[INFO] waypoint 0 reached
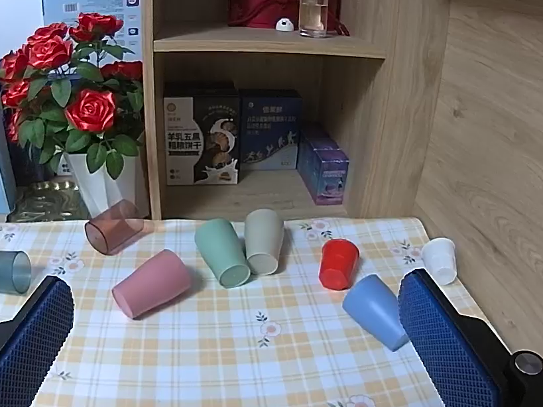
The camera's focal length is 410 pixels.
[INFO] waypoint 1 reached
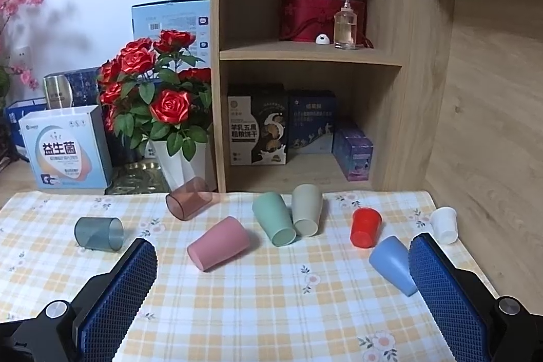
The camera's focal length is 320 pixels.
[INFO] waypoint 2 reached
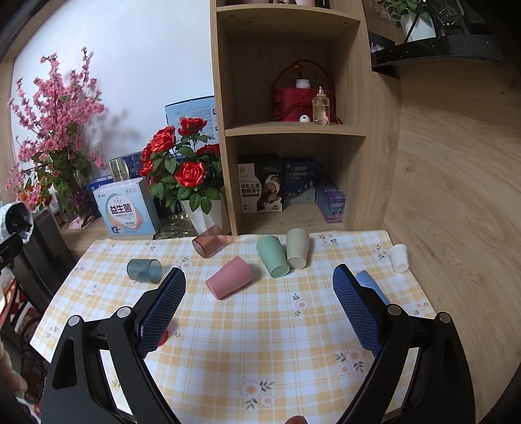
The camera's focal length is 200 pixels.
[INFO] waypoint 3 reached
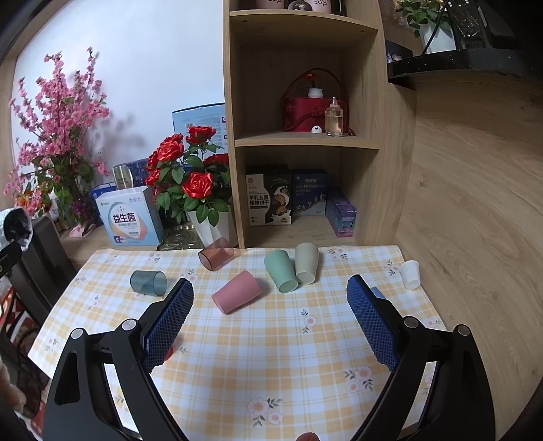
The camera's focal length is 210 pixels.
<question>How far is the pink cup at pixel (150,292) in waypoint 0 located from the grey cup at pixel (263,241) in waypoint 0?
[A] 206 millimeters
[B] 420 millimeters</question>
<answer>[A] 206 millimeters</answer>
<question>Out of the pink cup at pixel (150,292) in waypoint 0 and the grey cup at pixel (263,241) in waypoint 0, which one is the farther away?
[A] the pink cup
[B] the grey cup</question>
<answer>[B] the grey cup</answer>
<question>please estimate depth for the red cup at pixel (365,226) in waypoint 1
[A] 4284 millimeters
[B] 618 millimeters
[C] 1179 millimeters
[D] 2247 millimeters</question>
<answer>[B] 618 millimeters</answer>
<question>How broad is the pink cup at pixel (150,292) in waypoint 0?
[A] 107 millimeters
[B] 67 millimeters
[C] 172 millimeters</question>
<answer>[B] 67 millimeters</answer>
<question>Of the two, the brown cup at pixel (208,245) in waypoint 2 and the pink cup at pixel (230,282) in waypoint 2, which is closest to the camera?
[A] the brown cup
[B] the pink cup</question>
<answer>[B] the pink cup</answer>
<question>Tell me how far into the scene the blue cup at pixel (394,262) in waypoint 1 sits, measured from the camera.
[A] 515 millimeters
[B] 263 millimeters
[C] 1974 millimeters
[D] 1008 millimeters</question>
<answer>[A] 515 millimeters</answer>
